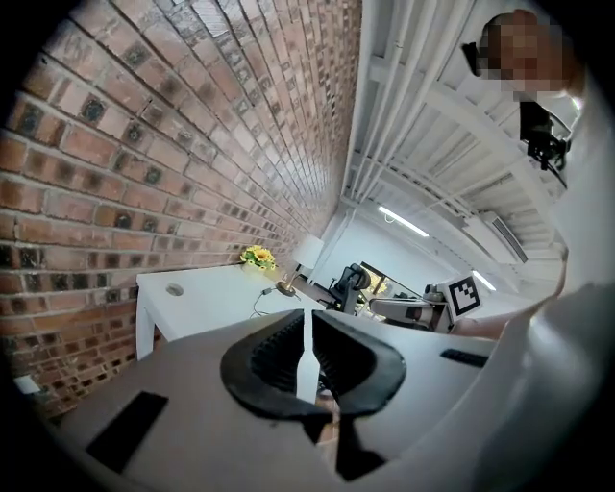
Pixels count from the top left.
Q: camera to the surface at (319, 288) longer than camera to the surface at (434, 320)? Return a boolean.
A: true
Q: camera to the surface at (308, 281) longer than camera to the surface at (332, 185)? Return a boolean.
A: true
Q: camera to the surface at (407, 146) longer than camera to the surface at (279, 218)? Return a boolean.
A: true
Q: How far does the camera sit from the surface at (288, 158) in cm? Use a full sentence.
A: Relative to the camera, the surface at (288, 158) sits at a depth of 72cm.
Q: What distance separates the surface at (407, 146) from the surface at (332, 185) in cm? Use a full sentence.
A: The straight-line distance between the surface at (407, 146) and the surface at (332, 185) is 130cm.
